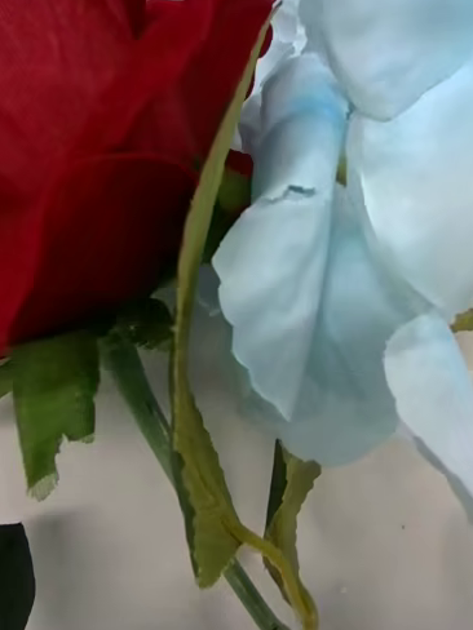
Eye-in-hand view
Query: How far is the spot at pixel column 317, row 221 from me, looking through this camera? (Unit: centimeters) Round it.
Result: The z-distance from the camera to the spot at pixel column 317, row 221 is 7 centimeters.
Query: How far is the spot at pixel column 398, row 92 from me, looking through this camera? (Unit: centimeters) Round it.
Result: The z-distance from the camera to the spot at pixel column 398, row 92 is 7 centimeters.
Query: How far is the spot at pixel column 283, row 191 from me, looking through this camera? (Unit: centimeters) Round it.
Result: The z-distance from the camera to the spot at pixel column 283, row 191 is 7 centimeters.
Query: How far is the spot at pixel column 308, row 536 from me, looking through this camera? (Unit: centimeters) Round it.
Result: The z-distance from the camera to the spot at pixel column 308, row 536 is 13 centimeters.
